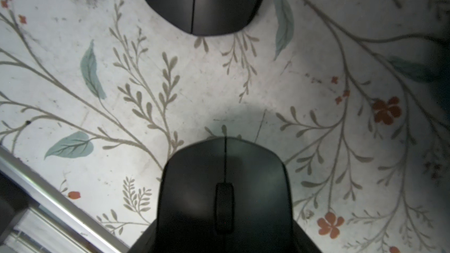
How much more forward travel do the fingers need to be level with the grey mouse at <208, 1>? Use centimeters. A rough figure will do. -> approx. 2 centimeters
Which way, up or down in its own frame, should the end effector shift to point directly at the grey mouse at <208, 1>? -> up
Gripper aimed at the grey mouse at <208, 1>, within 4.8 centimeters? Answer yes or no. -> no
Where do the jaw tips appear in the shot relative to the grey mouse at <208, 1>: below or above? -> below
